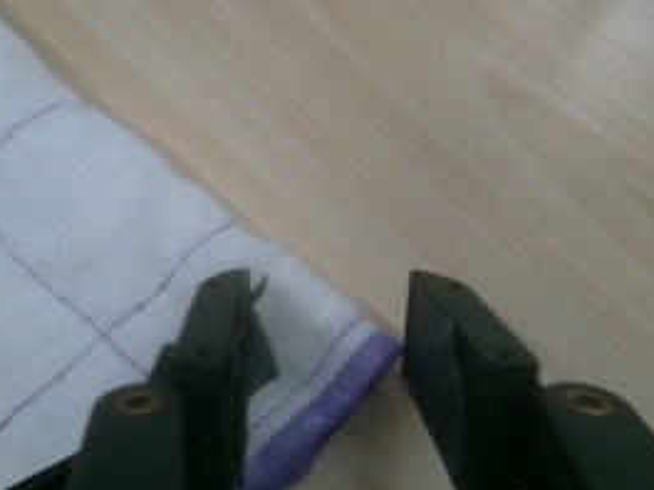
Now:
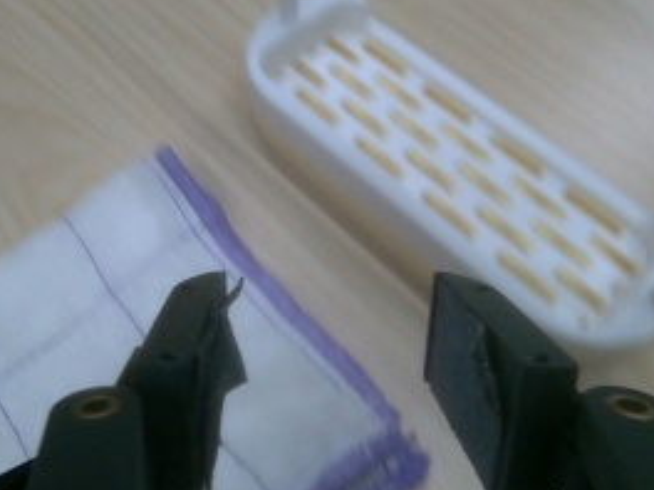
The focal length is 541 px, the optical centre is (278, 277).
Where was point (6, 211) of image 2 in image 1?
out of view
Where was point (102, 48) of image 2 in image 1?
out of view
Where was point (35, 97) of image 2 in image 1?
out of view
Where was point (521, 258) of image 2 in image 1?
out of view
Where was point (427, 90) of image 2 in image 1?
out of view
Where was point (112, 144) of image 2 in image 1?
out of view
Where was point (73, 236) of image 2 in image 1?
out of view
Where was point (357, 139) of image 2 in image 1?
out of view
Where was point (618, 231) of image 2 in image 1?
out of view
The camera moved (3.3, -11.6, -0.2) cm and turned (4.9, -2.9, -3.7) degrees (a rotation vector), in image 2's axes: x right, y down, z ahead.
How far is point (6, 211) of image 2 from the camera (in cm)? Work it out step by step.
Same point in image 1: out of view, so can't triangulate
Depth ≈ 19.3 cm
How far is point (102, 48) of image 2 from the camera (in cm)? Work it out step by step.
Same point in image 1: out of view, so can't triangulate
Depth ≈ 22.7 cm
